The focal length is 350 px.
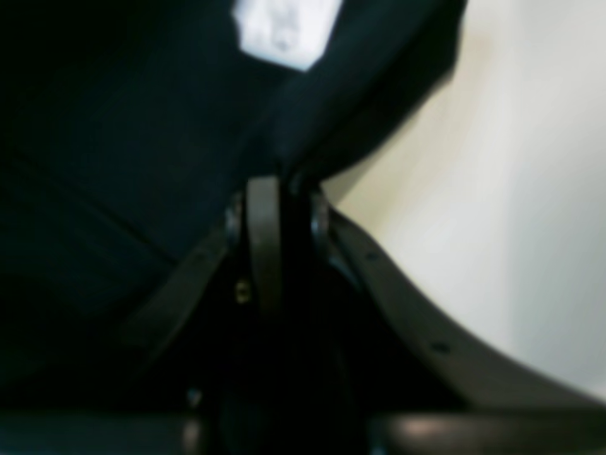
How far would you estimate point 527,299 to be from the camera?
16.0 centimetres

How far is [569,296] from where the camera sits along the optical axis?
0.534ft

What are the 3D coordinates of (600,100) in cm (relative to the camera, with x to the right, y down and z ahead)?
(13.9, -6.0, 16.6)

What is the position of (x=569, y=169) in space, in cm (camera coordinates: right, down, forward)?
(12.3, -2.7, 16.4)

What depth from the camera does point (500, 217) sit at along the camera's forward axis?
159mm

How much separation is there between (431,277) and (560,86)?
0.352 ft

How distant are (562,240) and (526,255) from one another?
2.0 centimetres

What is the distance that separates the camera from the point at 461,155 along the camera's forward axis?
157 mm

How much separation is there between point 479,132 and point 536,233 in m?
0.053

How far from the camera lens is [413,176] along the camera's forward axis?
15.4cm

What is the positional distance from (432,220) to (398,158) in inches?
1.25

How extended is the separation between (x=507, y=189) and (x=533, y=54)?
6.3 cm

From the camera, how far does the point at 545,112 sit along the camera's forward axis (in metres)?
0.162

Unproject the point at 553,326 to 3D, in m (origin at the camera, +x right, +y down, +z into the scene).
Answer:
(0.114, 0.045, 0.161)

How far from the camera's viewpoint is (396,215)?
153 mm

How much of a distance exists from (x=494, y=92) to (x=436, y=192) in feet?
0.174

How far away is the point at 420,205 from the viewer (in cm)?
15.5

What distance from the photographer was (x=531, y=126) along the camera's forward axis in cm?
16.1
